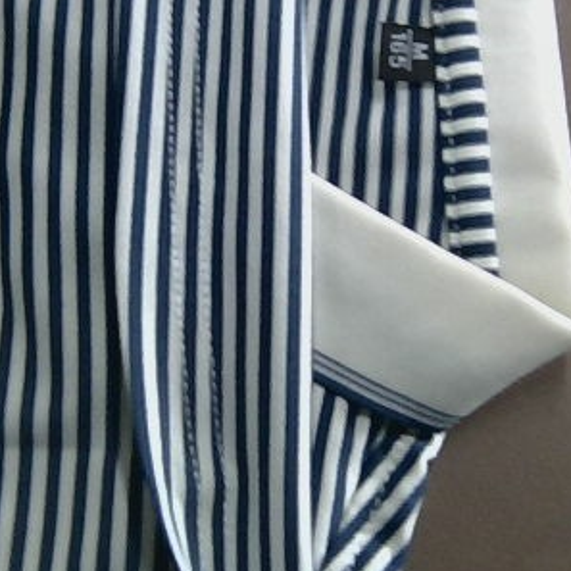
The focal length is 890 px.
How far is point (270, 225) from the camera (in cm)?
19.8
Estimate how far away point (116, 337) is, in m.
0.201
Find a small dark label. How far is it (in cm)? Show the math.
Position in the image: (404, 62)
Edges: (406, 25), (406, 79)
Size in pixels = 79 - 25 = 54 px
Actual size ≈ 1.3 cm
Depth = focal length × actual size / size in pixels = 890 × 1.3 / 54 = 21.4 cm
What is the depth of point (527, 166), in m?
0.209
